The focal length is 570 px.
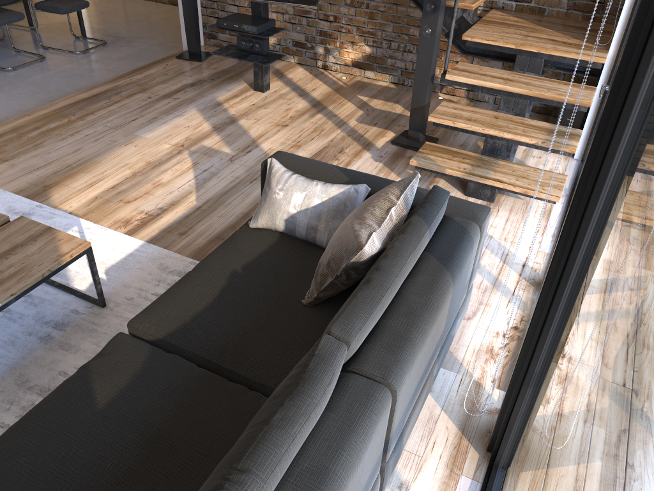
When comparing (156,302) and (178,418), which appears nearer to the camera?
(178,418)

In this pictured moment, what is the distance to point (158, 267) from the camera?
2.77 meters

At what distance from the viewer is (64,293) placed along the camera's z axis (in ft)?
8.49

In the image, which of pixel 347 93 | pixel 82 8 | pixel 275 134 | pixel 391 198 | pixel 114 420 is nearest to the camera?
pixel 114 420

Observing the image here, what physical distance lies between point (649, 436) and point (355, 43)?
5067 mm

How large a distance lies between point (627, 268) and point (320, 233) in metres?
1.73

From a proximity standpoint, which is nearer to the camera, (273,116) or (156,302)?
(156,302)

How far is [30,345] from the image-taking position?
2320 mm

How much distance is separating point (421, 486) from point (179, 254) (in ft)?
5.34

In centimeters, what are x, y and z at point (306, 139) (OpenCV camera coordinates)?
(-14, -82, 403)

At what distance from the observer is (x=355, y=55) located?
5042 millimetres

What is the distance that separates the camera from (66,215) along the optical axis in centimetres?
311

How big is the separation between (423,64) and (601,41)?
1.16 m

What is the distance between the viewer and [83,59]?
5.81 metres

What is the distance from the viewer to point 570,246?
143 centimetres

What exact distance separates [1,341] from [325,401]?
166 centimetres

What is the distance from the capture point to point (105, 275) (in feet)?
8.87

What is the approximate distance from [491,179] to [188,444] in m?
2.35

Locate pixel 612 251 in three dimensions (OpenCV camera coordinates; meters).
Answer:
(0.37, 0.00, 0.74)

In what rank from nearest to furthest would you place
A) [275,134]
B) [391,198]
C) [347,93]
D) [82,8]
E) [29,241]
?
[391,198]
[29,241]
[275,134]
[347,93]
[82,8]

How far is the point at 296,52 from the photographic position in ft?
17.3

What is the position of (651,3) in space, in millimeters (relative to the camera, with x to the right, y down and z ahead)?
(643, -497, 1124)

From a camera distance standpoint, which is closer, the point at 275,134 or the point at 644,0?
the point at 644,0
